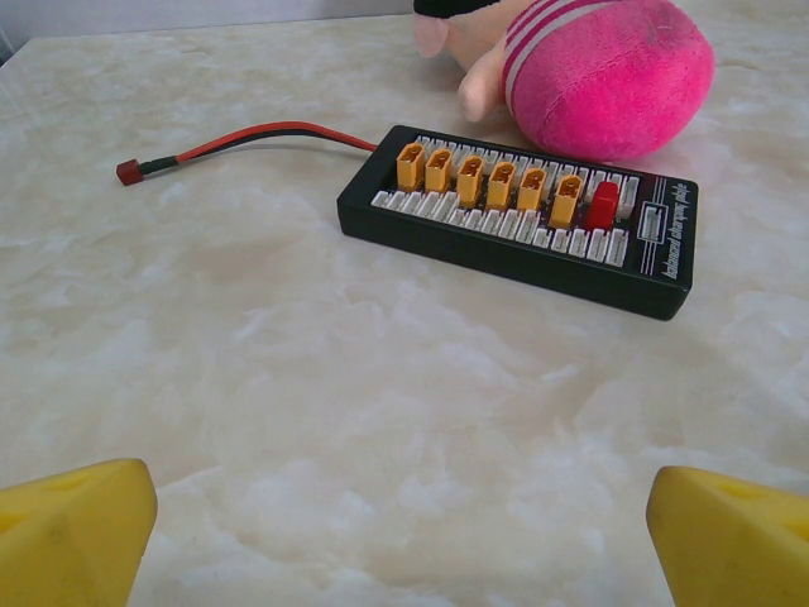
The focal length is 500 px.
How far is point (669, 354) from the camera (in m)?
0.179
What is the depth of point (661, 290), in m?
0.180
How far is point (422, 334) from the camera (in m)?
0.191
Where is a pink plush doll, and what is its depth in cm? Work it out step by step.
Pixel: (602, 81)
Opposite edges: (463, 80), (711, 80)
Apparent size = 711 - 463 = 248 px
Physical size ~ 11.2 cm
Distance = focal length * physical size / apparent size = 500 * 11.2 / 248 = 22.6 cm
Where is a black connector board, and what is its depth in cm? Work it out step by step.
Pixel: (599, 233)
Opposite edges: (359, 171), (692, 255)
Apparent size = sqrt((692 - 359)**2 + (255 - 171)**2) = 343 px
Physical size ~ 14.1 cm
Distance = focal length * physical size / apparent size = 500 * 14.1 / 343 = 20.6 cm
